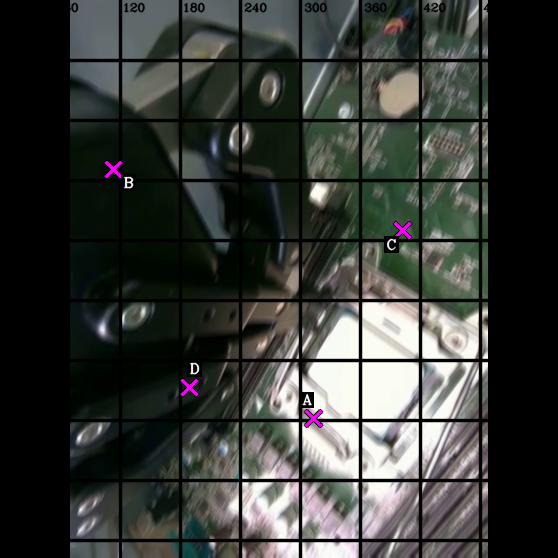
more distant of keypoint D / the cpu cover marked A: The cpu cover marked A.
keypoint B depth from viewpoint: 5 cm.
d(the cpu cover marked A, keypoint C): 10 cm.
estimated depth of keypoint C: 15 cm.
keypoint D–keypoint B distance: 6 cm.
